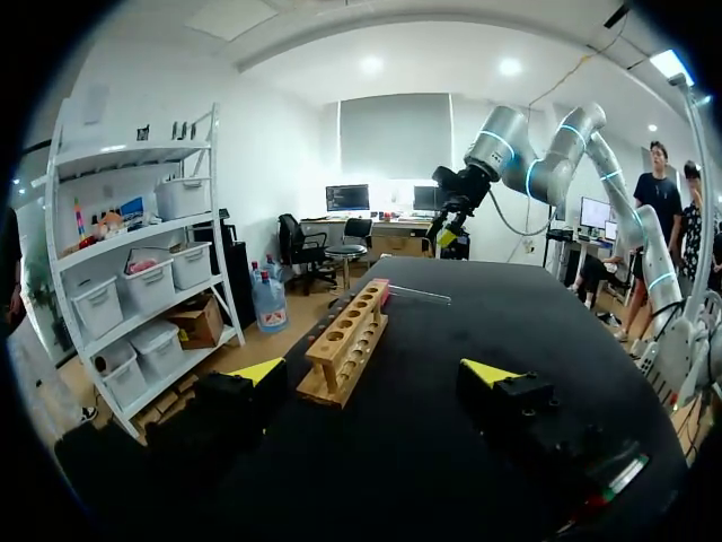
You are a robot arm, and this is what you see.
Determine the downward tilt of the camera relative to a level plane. Roughly 18°.
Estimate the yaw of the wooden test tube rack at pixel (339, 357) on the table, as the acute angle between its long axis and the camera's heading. Roughly 26°.
